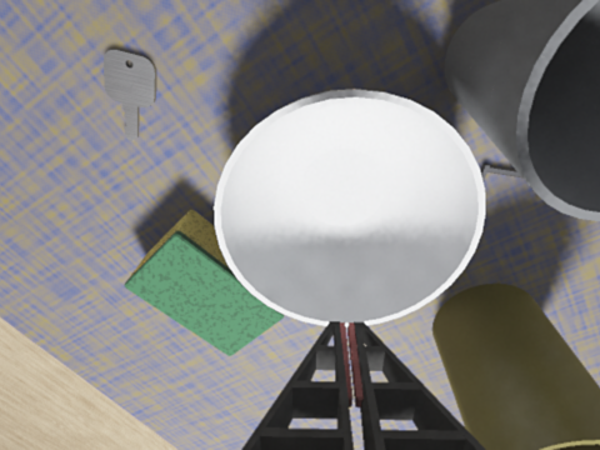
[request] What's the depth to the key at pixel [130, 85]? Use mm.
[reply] Close to 203 millimeters.
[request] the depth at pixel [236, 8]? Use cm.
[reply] 18.5 centimeters or so.
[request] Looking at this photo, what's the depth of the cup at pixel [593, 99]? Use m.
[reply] 0.153 meters or so.
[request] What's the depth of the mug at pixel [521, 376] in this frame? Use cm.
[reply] It's roughly 19.7 centimeters from the lens.
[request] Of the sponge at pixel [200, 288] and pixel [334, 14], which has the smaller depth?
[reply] pixel [334, 14]
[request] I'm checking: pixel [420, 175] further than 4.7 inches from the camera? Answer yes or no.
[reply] yes
